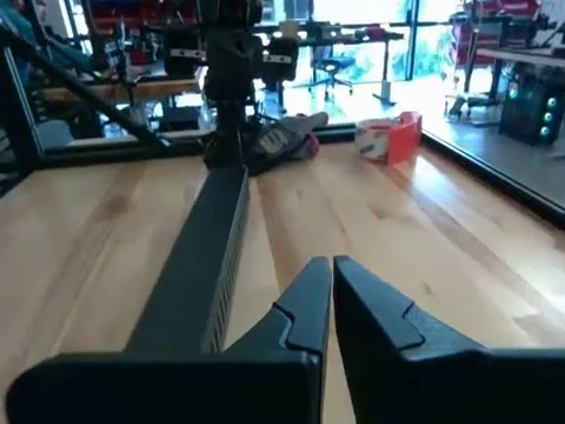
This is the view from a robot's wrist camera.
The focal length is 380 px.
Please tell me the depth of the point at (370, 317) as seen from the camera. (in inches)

It's roughly 3 in from the lens.

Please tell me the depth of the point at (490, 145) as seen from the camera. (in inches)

It's roughly 110 in from the lens.

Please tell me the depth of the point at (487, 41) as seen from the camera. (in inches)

It's roughly 125 in from the lens.

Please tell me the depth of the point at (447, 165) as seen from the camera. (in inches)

It's roughly 24 in from the lens.

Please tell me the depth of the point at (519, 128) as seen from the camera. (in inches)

It's roughly 117 in from the lens.

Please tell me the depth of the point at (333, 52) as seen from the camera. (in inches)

It's roughly 133 in from the lens.

